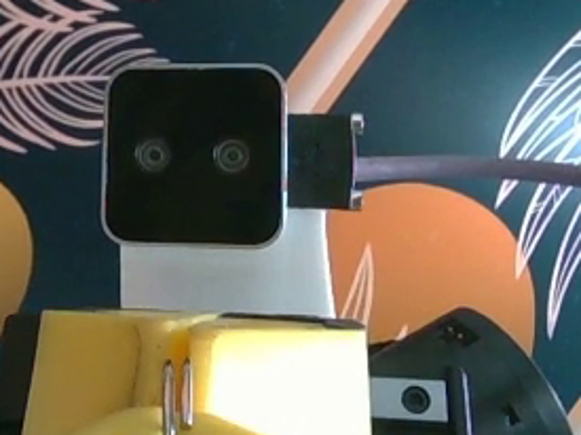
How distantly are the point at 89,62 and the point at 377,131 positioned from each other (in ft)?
0.798

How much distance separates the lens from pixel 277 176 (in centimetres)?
19.3

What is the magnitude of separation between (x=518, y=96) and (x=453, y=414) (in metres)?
0.569

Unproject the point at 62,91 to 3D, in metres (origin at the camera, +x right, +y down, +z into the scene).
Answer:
(-0.187, -0.103, 0.665)

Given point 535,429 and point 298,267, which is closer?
point 298,267

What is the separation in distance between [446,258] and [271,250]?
1.791 ft

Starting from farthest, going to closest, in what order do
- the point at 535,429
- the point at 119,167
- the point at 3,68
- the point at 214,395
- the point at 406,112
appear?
1. the point at 406,112
2. the point at 3,68
3. the point at 535,429
4. the point at 119,167
5. the point at 214,395

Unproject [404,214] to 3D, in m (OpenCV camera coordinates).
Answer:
(0.091, -0.004, 0.715)

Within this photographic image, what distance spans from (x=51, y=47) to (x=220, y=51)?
0.458 feet

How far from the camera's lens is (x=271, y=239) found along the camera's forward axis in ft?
0.633

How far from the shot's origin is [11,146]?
2.177 feet

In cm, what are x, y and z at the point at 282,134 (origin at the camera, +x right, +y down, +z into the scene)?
(-0.2, -1.9, 19.4)

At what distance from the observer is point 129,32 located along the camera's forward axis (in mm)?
668

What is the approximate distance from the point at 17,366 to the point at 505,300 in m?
0.605

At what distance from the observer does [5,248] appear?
2.201ft

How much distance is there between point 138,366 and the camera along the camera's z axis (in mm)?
102

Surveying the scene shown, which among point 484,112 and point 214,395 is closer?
point 214,395

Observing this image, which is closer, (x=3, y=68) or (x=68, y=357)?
(x=68, y=357)

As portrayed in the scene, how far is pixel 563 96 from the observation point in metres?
0.723

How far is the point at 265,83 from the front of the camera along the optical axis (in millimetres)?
194

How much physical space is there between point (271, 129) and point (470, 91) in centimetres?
54.6

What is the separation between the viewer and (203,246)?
192mm

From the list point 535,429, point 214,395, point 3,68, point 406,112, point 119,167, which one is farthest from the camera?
point 406,112
